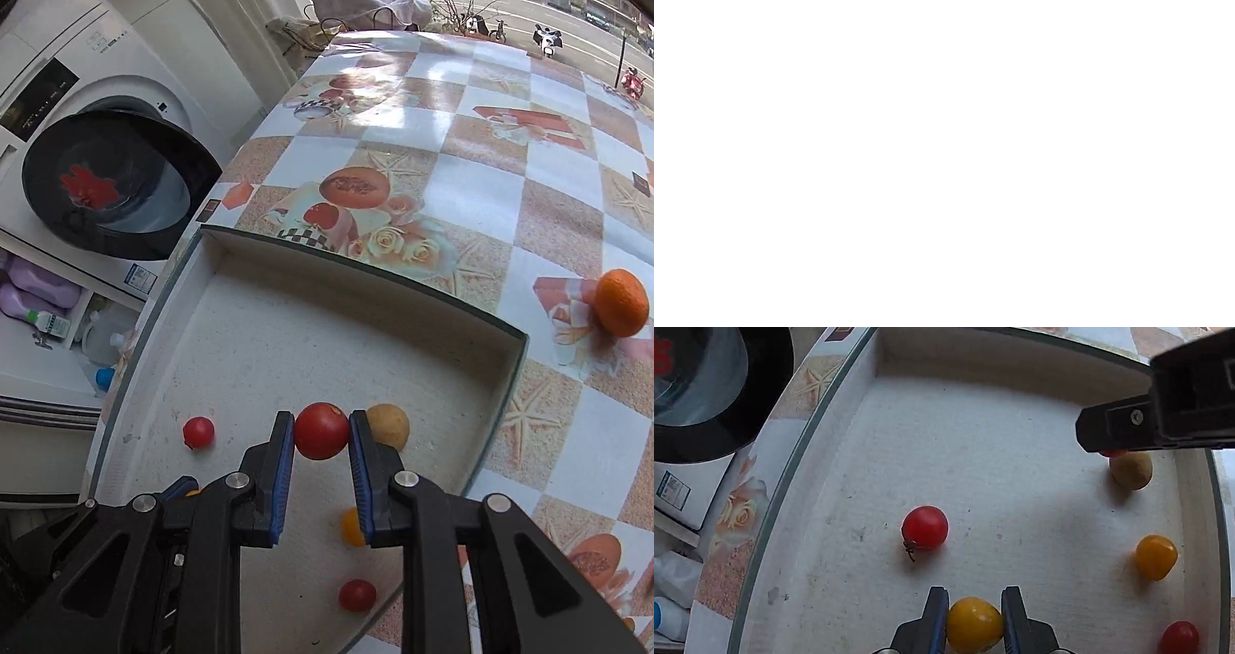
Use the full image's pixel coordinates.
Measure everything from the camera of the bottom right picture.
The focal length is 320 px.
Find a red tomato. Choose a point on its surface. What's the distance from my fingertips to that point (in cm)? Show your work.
Where the fingertips would meet: pixel (974, 597), depth ≈ 13.1 cm
Red tomato: pixel (924, 527), depth ≈ 13.1 cm
Ahead = object depth - fingertip depth = 13.1 - 13.1 = 0.0 cm
Right of the fingertips ≈ -2.1 cm
Down from the fingertips ≈ -2.9 cm
Total distance = sqrt(ahead^2 + right^2 + down^2) = sqrt(0.0^2 + (-2.1)^2 + (-2.9)^2) = 3.6 cm
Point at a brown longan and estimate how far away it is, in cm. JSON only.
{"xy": [1130, 470], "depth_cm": 14.8}
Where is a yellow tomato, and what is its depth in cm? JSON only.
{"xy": [974, 625], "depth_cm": 10.5}
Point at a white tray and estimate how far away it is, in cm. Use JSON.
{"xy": [880, 409], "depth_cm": 17.6}
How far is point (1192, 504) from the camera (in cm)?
15.3
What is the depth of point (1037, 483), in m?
0.161
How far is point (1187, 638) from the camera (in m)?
0.119
